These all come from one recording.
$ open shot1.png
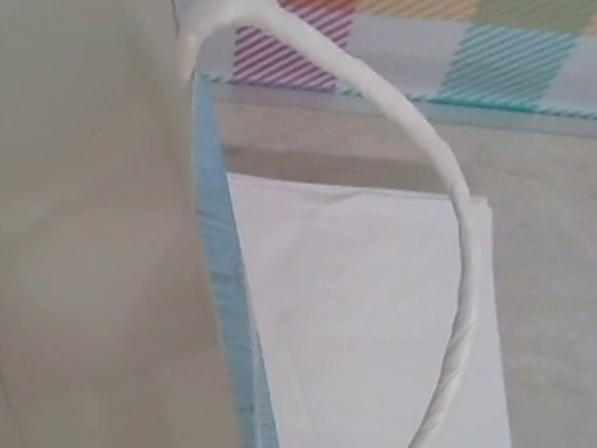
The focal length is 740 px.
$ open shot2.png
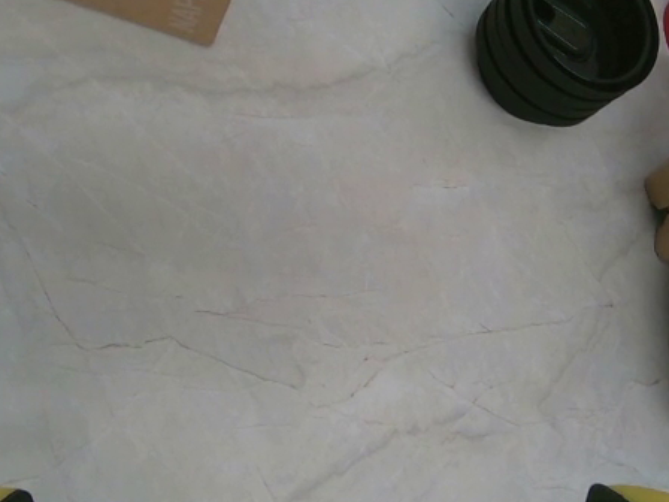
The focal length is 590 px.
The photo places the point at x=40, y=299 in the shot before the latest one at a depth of 12.3 in.
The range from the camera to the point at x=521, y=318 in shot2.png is 12.7 in.
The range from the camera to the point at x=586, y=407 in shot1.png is 20.6 in.
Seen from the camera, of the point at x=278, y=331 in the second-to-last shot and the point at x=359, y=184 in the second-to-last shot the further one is the point at x=359, y=184 in the second-to-last shot.
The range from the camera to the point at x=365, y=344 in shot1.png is 18.1 in.
